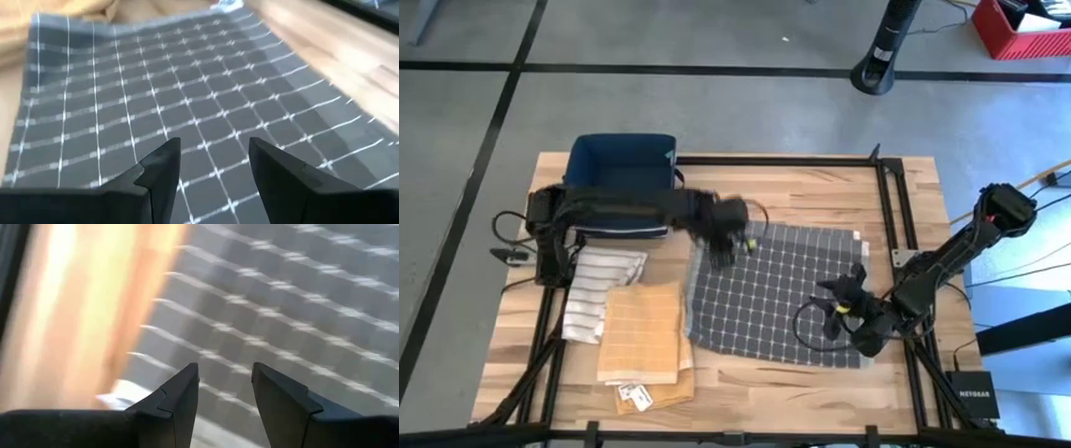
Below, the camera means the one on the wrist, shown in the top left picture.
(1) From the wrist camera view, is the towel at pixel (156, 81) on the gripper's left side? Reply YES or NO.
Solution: YES
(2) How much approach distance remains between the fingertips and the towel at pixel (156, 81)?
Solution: Approximately 16.6 centimetres.
